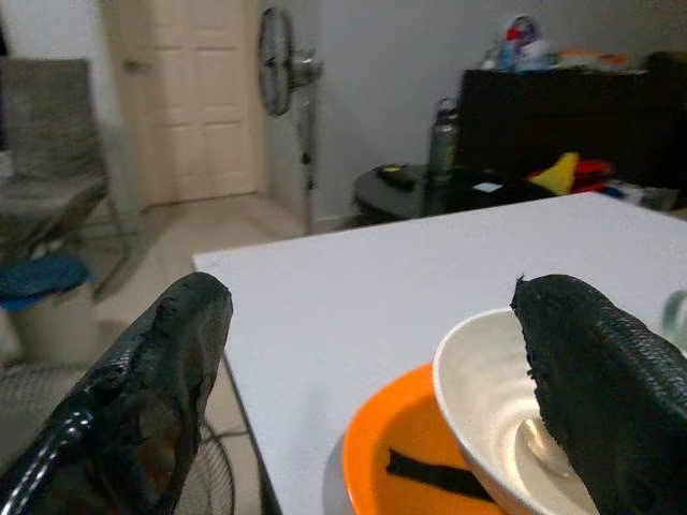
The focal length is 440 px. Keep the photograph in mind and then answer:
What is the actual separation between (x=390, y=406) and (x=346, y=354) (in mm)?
90

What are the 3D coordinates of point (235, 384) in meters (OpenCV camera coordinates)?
(-0.081, 0.099, 0.328)

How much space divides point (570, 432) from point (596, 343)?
0.070 feet

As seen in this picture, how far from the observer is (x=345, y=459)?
0.239 metres

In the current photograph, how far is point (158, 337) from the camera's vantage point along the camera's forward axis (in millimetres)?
70

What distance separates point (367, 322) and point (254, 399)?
0.424 feet

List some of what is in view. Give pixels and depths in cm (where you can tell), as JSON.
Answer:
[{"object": "chair", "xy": [54, 129]}, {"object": "door", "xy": [194, 97]}, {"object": "orange plate", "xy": [370, 467], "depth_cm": 24.0}, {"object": "white bowl", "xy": [488, 392], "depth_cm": 25.2}]

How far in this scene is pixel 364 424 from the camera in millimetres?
262

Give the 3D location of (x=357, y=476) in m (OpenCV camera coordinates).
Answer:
(0.008, 0.119, 0.232)

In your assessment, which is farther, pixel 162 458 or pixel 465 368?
pixel 465 368

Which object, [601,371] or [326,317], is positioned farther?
[326,317]

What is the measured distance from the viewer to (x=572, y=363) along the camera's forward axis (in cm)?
7.8

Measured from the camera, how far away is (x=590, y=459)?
76mm

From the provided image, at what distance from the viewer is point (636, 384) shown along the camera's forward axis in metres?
0.064

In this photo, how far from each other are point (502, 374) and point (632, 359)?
20.6 centimetres

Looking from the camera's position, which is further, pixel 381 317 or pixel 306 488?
pixel 381 317

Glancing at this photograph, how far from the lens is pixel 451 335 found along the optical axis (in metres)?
0.241

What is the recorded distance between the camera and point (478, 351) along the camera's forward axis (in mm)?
254
